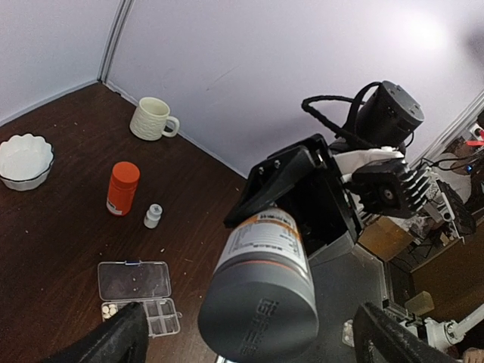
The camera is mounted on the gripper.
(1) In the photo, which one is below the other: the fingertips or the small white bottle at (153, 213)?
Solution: the fingertips
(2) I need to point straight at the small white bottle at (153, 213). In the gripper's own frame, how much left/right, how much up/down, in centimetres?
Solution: left by 18.8 cm and down by 14.9 cm
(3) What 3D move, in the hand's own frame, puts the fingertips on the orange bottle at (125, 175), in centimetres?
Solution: left by 22.3 cm, down by 6.2 cm and forward by 32.1 cm
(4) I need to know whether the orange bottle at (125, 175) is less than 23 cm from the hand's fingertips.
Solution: nope
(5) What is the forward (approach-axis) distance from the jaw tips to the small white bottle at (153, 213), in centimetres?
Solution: 34.2 cm
